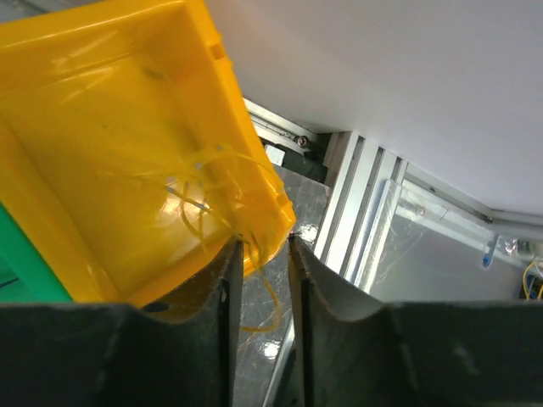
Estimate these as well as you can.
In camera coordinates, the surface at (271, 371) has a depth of 12.2 inches.
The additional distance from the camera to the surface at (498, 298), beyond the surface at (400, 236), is 4.8 inches.
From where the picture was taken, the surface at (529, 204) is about 14.8 inches away.
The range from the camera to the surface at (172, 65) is 8.2 inches.
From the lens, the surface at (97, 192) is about 8.5 inches away.
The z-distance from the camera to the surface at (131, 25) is 6.0 inches.
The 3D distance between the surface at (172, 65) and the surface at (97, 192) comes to 3.8 inches.
